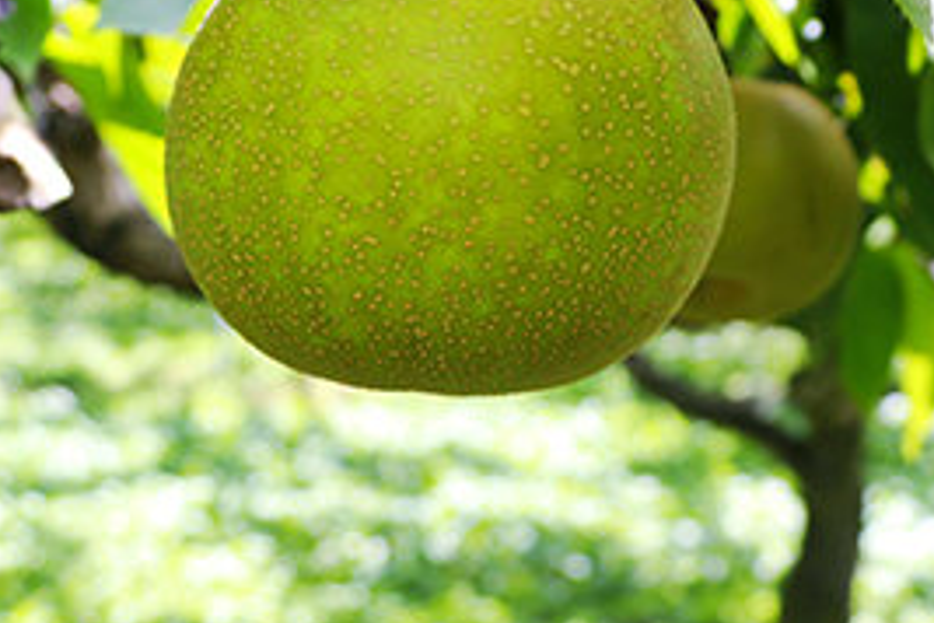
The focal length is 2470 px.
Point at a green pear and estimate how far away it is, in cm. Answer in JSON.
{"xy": [449, 141], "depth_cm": 44.0}
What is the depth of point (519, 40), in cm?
44.6
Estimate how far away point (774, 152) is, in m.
0.641
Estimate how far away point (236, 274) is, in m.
0.452
